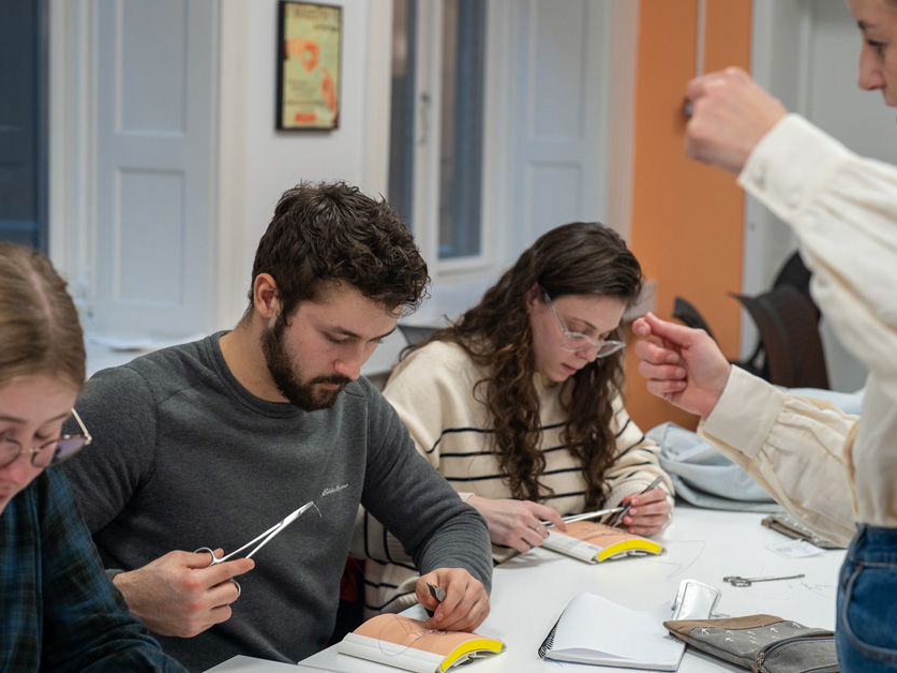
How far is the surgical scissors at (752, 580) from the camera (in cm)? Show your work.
Edges: (722, 579), (804, 577)
Physical span parallel to the image plane: about 15.1 cm
Span in pixels = sqrt((804 - 722)^2 + (579 - 577)^2) = 82 px
Focal length: about 1110 px
Distance from the camera = focal length * physical span / span in pixels = 1110 * 15.1 / 82 = 204.4 cm
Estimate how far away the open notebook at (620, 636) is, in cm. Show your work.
Edges: (550, 630), (684, 647)
Physical span parallel to the image plane: about 20.3 cm
Span in pixels = sqrt((684 - 550)^2 + (647 - 630)^2) = 135 px
Distance from the camera = focal length * physical span / span in pixels = 1110 * 20.3 / 135 = 166.9 cm
